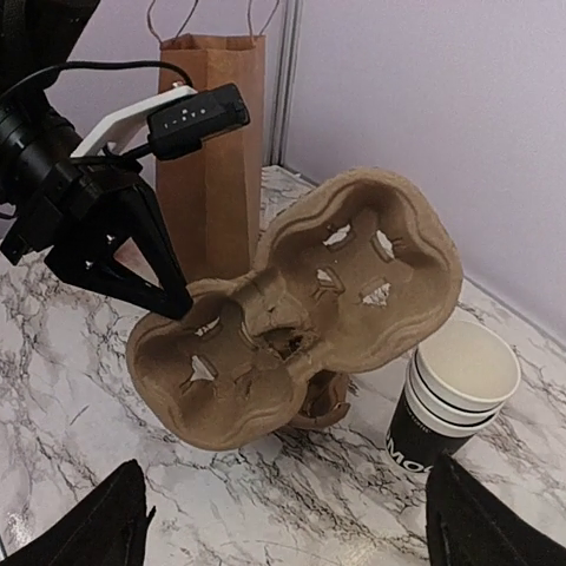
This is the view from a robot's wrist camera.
The side-to-side move that centers the gripper on the cup at 461,376 is 13.1 cm right.
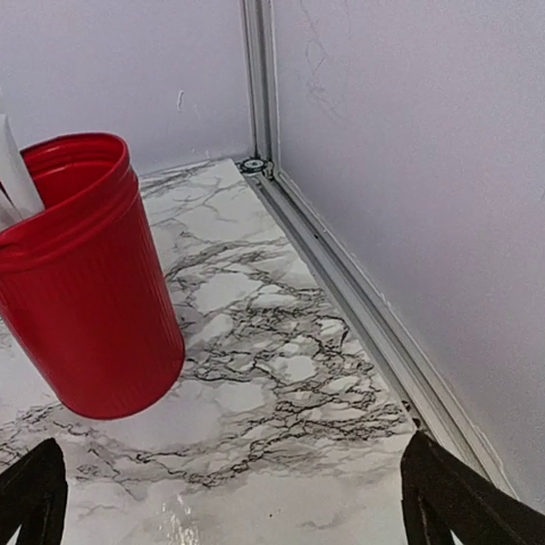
The side-to-side move that centers the gripper on the red cup is 7.2 cm left.
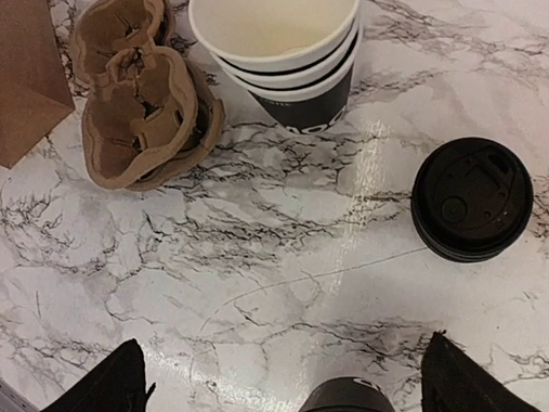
The side-to-side move that centers the gripper on the cup at 273,7 is 0.4 cm left.
